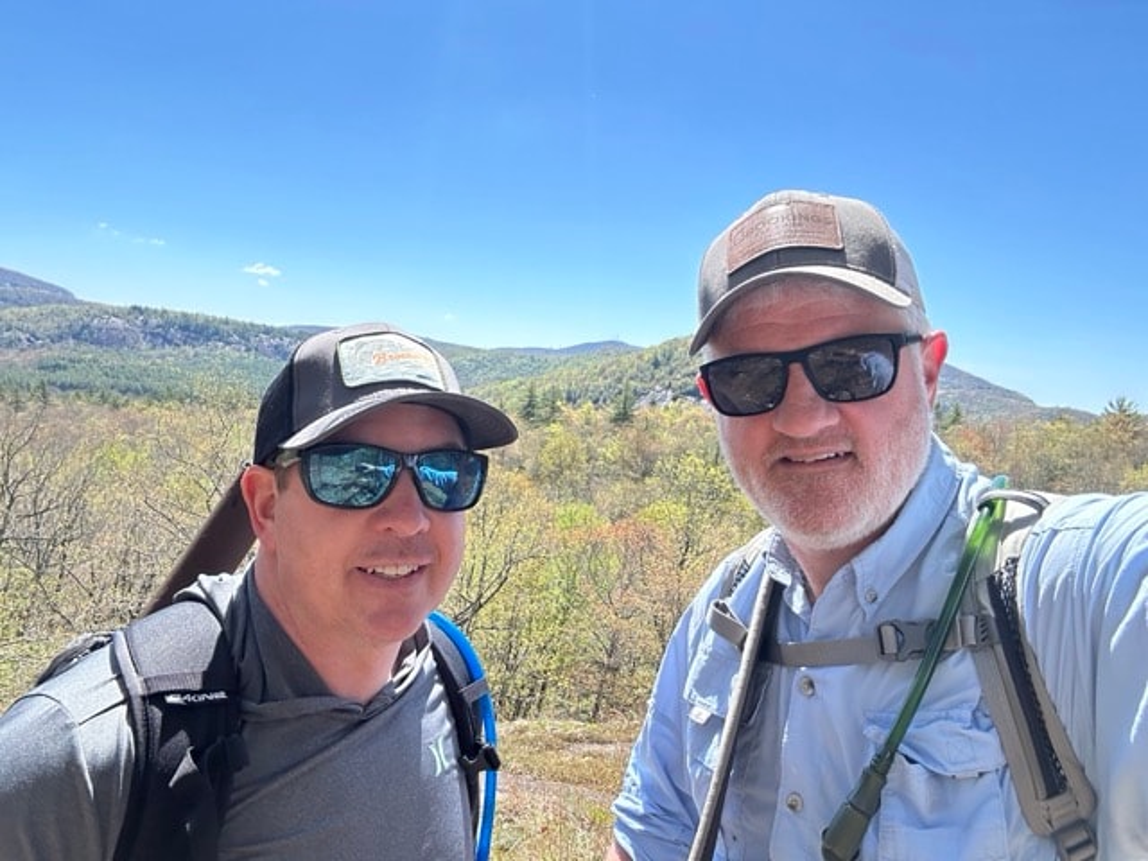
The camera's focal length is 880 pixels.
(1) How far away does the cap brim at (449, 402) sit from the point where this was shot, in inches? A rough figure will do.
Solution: approximately 24 inches
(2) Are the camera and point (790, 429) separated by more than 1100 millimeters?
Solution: no
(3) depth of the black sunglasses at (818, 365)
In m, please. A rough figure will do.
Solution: approximately 0.58 meters
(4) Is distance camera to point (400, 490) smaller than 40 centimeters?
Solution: no
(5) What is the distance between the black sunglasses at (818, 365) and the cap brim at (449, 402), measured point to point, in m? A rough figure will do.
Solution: approximately 0.25 meters
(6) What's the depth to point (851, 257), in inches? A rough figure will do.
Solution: approximately 23 inches
